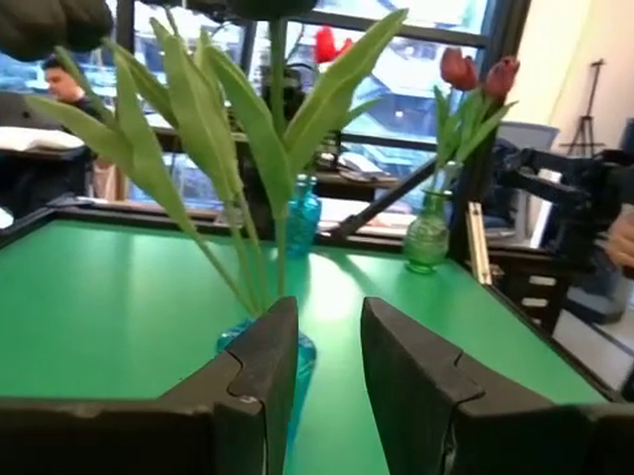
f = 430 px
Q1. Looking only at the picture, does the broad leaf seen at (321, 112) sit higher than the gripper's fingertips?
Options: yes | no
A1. yes

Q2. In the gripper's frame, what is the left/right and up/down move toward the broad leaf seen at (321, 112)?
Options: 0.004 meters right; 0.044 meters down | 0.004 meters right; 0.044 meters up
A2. 0.004 meters right; 0.044 meters up

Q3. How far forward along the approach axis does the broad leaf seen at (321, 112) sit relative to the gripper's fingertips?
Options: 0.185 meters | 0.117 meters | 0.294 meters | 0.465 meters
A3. 0.117 meters

